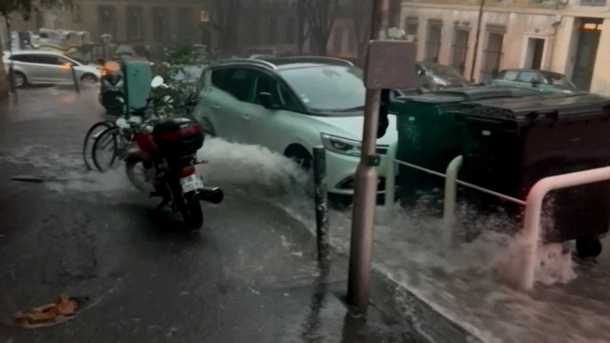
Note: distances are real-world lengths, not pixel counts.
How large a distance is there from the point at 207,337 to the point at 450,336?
5.49 feet

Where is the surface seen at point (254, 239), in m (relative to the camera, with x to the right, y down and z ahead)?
(-0.50, 0.68, 6.13)

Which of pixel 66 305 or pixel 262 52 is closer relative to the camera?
pixel 66 305

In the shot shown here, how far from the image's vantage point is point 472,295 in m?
5.01

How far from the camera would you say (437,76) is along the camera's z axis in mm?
19781

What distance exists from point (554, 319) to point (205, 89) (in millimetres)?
6644

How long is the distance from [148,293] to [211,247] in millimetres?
1126

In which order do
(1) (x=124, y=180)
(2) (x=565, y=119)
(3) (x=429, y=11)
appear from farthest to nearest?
1. (3) (x=429, y=11)
2. (1) (x=124, y=180)
3. (2) (x=565, y=119)

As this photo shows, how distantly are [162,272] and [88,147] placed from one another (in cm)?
446

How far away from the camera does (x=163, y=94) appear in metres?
10.5

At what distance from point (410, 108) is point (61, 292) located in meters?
3.73

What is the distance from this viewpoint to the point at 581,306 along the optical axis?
4934 millimetres

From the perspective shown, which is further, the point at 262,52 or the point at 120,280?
the point at 262,52

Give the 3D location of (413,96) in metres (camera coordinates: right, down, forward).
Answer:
(1.15, -0.80, 6.56)

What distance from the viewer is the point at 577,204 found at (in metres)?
5.36

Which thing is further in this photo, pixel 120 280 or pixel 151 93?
pixel 151 93

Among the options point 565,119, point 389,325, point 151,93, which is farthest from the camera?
point 151,93

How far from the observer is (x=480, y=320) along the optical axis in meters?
4.57

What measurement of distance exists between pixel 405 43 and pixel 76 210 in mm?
4365

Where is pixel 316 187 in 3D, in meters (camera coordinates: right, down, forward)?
(0.10, 0.14, 5.47)

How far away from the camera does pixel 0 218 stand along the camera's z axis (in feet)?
21.2

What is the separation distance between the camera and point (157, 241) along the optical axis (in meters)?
5.98

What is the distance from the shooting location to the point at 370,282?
5.09 meters
